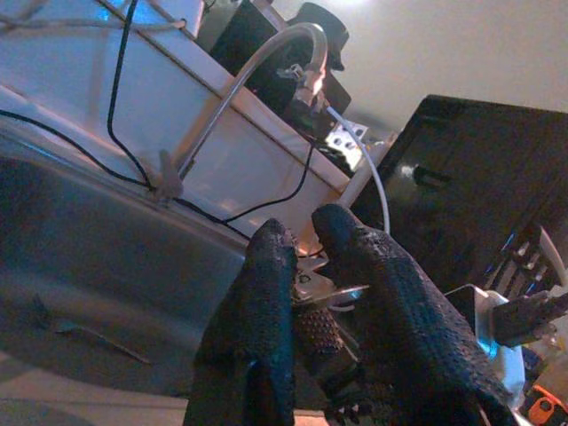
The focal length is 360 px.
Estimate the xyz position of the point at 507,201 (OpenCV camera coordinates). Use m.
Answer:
(0.324, -0.021, 0.520)

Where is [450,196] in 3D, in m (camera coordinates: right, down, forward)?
(0.266, -0.030, 0.579)

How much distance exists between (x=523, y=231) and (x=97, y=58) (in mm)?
637

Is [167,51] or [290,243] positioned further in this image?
[167,51]

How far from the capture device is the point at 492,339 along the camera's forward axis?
0.180 metres

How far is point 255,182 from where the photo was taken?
0.683m

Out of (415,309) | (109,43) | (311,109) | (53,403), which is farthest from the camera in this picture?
(109,43)

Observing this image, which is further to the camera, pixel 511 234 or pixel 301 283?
pixel 511 234

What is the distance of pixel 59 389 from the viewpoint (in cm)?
15.8

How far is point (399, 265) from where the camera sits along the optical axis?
7.2 cm

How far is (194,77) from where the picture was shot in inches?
21.59

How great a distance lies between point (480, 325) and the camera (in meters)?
0.181

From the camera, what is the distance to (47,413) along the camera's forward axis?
0.144 metres

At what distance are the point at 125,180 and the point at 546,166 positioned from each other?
61.7cm

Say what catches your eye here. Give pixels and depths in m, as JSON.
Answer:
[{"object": "faucet", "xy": [241, 78], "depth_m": 0.537}]

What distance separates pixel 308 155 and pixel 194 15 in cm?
30.9

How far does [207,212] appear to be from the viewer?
64.9cm

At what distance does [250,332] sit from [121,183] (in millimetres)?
523
